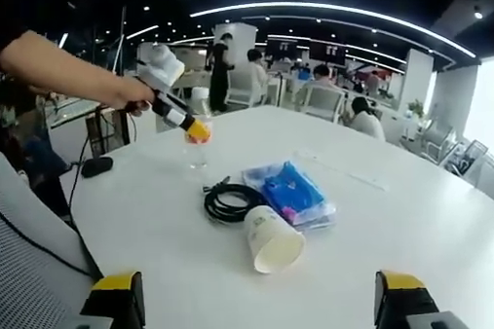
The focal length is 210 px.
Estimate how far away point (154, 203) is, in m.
0.363
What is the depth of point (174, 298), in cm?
21.8
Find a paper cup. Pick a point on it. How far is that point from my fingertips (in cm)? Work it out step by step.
Where the fingertips would meet: at (275, 270), depth ≈ 12.8 cm
Paper cup: at (276, 243), depth ≈ 24.9 cm
Ahead = object depth − fingertip depth = 24.9 − 12.8 = 12.1 cm
Right of the fingertips ≈ 1.1 cm
Down from the fingertips ≈ 1.7 cm
Straight-line distance = √(ahead² + right² + down²) = √(12.1² + 1.1² + 1.7²) = 12.3 cm
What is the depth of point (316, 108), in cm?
231.7
